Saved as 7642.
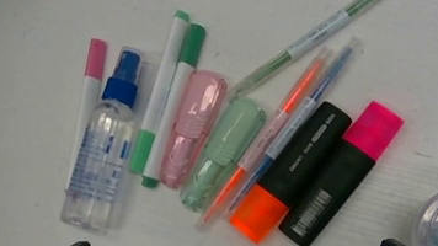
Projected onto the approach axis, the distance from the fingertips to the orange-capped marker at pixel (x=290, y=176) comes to 4.9 in.
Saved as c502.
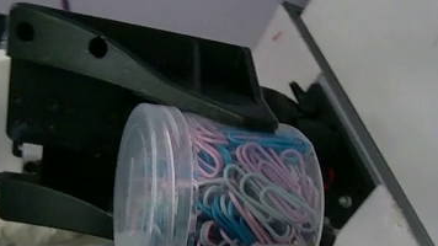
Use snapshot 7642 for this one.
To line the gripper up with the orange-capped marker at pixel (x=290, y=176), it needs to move 1.4 in right.
